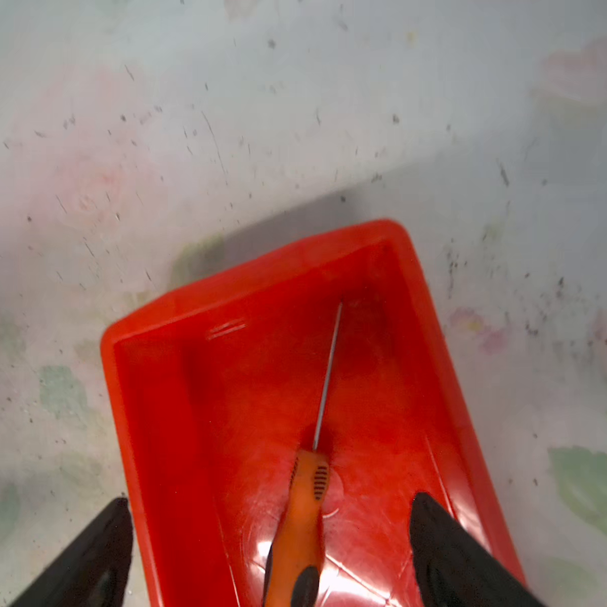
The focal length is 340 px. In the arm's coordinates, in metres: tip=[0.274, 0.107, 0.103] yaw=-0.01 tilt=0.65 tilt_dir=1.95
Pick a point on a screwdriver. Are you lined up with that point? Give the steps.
Screwdriver: pixel (295, 557)
Going straight down, the gripper lands at: (306, 440)
Error right in the image ≈ -0.004 m
Error up in the image ≈ -0.047 m
Image right, in the arm's axes = (cos(yaw), sin(yaw)) = (cos(-0.01), sin(-0.01)) = (1.000, -0.010)
Image up, in the arm's axes = (-sin(yaw), cos(yaw)) = (0.010, 1.000)
Move = error right × image right + error up × image up = -0.004 × (1.000, -0.010) + (-0.047) × (0.010, 1.000) = (-0.004, -0.047) m
Goal = tip + move = (0.274, 0.107) + (-0.004, -0.047) = (0.270, 0.060) m
Length of the move = √((-0.004)² + (-0.047)²) = 0.047 m
Lined up (within 0.02 m)? 0.047 ≥ 0.02, so no
